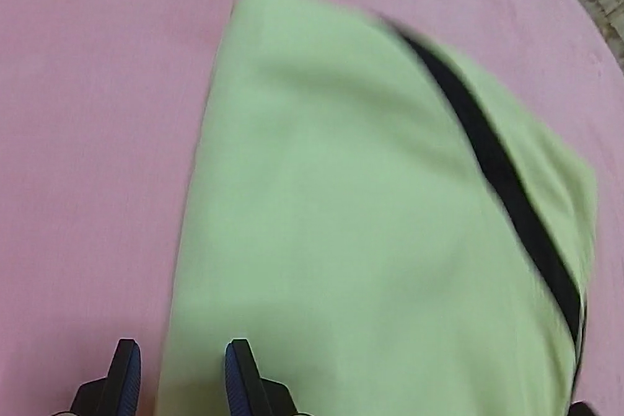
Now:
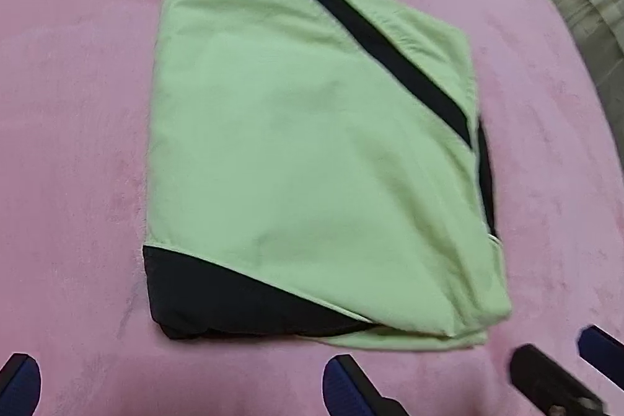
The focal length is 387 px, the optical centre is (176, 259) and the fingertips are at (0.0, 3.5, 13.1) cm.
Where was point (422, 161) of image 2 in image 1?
[523, 370]
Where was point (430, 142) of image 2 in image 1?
[537, 337]
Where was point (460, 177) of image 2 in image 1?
[555, 386]
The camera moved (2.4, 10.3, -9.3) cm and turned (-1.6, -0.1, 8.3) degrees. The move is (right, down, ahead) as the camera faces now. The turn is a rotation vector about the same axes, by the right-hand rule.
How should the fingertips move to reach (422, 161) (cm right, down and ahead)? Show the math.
Match in image 1: (523, 370)
Lens distortion: too large to triangulate
Depth by eye ≈ 24.2 cm
Right of the camera ≈ 18.5 cm
Down from the camera ≈ -7.4 cm
Offset = (right, down, depth) − fingertips = (18.5, -7.4, 24.2) − (0.0, 3.5, 13.1) = (18.5, -10.9, 11.1) cm
Would the fingertips close on that exact spot? no
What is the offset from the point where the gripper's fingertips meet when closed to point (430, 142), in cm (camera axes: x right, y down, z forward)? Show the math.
Match in image 1: (537, 337)
Lens distortion: too large to triangulate
Depth by eye ≈ 24.3 cm
Right of the camera ≈ 19.8 cm
Down from the camera ≈ -9.1 cm
Offset = (right, down, depth) − fingertips = (19.8, -9.1, 24.3) − (0.0, 3.5, 13.1) = (19.8, -12.6, 11.2) cm
Would the fingertips close on that exact spot? no
